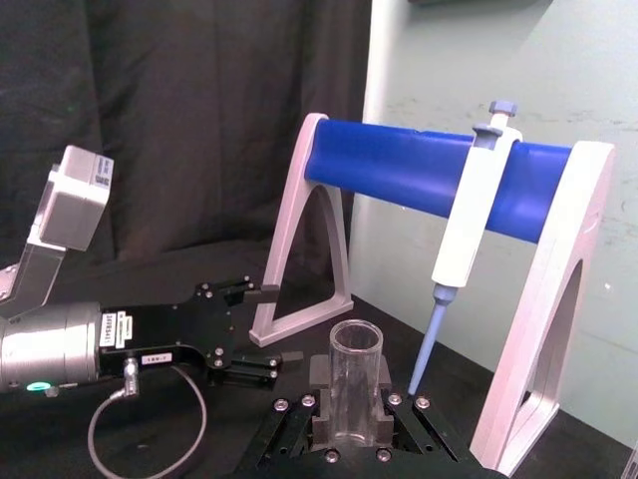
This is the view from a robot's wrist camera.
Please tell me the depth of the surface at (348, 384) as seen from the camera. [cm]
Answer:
13.2
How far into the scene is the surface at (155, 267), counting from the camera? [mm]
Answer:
680
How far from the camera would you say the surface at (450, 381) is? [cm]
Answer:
44.7
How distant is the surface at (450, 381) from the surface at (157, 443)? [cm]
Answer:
31.1
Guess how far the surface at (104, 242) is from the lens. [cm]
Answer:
67.6
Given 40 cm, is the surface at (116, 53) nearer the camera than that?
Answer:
No.
